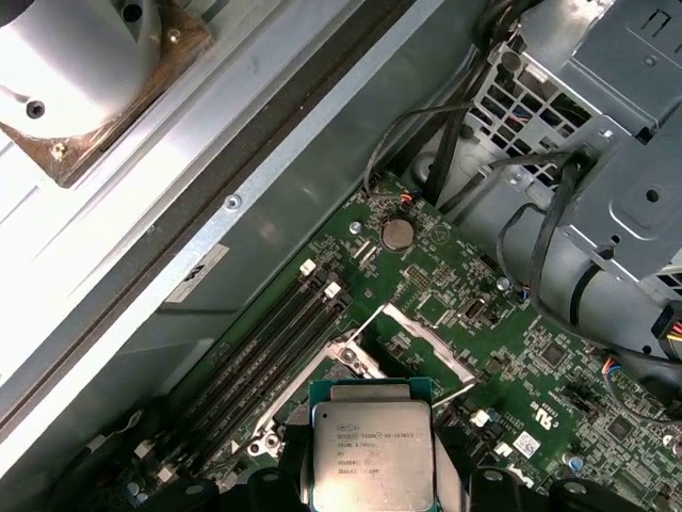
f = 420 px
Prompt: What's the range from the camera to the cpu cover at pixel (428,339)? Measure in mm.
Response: ~264 mm

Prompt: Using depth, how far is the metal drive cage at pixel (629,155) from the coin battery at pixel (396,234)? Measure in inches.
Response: ~5 in

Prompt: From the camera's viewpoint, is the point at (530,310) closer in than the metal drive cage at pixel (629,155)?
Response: No

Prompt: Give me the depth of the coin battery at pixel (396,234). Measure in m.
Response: ~0.27 m

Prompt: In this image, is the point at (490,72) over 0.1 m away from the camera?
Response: Yes

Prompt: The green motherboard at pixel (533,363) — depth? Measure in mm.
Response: ~262 mm

